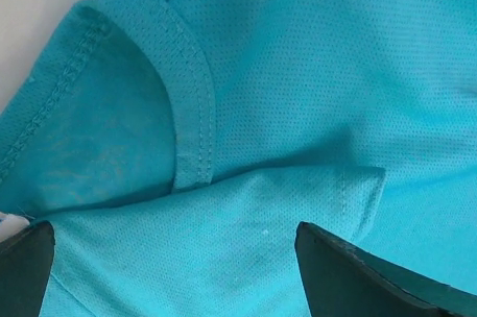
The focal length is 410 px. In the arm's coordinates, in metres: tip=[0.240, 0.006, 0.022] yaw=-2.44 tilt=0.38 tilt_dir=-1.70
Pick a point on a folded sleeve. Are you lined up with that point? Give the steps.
Folded sleeve: pixel (259, 241)
Going straight down, the gripper lands at: (165, 211)
Error right in the image ≈ 0.043 m
Error up in the image ≈ -0.026 m
Image right, in the arm's axes = (cos(yaw), sin(yaw)) = (cos(-2.44), sin(-2.44)) = (-0.764, -0.645)
Image up, in the arm's axes = (-sin(yaw), cos(yaw)) = (0.645, -0.764)
Move = error right × image right + error up × image up = 0.043 × (-0.764, -0.645) + (-0.026) × (0.645, -0.764) = (-0.050, -0.008) m
Goal = tip + move = (0.240, 0.006) + (-0.050, -0.008) = (0.190, -0.002) m
Length of the move = √((-0.050)² + (-0.008)²) = 0.051 m
Lined up (within 0.02 m)? 0.051 ≥ 0.02, so no
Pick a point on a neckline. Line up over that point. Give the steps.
Neckline: pixel (191, 105)
Going straight down, the gripper lands at: (165, 211)
Error right in the image ≈ 0.011 m
Error up in the image ≈ 0.041 m
Image right, in the arm's axes = (cos(yaw), sin(yaw)) = (cos(-2.44), sin(-2.44)) = (-0.764, -0.645)
Image up, in the arm's axes = (-sin(yaw), cos(yaw)) = (0.645, -0.764)
Move = error right × image right + error up × image up = 0.011 × (-0.764, -0.645) + 0.041 × (0.645, -0.764) = (0.018, -0.038) m
Goal = tip + move = (0.240, 0.006) + (0.018, -0.038) = (0.258, -0.032) m
Length of the move = √(0.018² + (-0.038)²) = 0.042 m
Lined up to begin with (within 0.02 m)? 0.042 ≥ 0.02, so no
